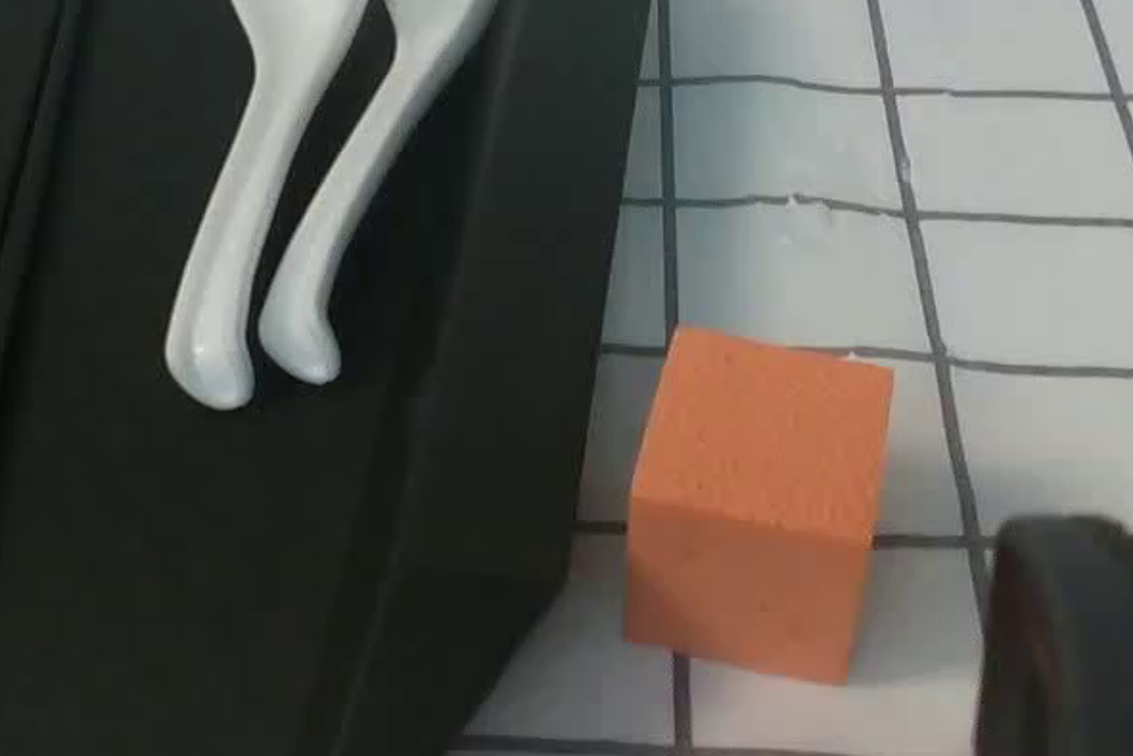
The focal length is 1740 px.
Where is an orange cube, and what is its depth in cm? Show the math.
Location: (754, 494)
Edge pixels: (726, 664), (782, 346)
Size in pixels = √((782 - 726)² + (664 - 346)²) = 323 px
Actual size ≈ 4.9 cm
Distance from the camera = focal length · actual size / size in pixels = 1740 · 4.9 / 323 = 26.4 cm
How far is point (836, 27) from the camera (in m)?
0.382
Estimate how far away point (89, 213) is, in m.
0.336
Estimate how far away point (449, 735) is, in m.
0.234
